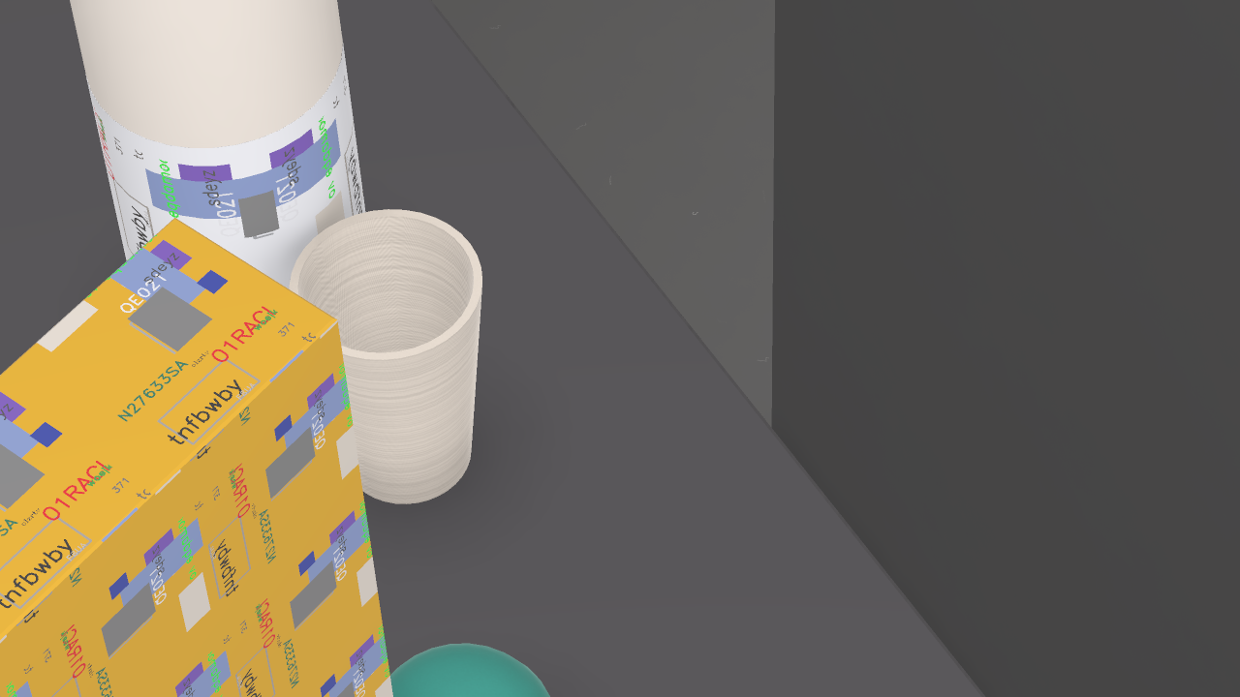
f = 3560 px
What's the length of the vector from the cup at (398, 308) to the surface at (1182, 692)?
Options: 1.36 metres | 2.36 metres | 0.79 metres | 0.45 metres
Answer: 0.79 metres
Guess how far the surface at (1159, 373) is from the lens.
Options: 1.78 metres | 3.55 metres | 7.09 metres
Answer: 1.78 metres
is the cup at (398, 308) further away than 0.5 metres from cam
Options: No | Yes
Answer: Yes
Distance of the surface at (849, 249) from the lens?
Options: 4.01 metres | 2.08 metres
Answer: 2.08 metres
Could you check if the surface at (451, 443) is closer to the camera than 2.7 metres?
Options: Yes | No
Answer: Yes
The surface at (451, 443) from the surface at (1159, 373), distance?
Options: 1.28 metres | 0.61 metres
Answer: 0.61 metres
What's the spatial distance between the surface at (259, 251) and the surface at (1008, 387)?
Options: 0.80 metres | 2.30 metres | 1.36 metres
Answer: 0.80 metres
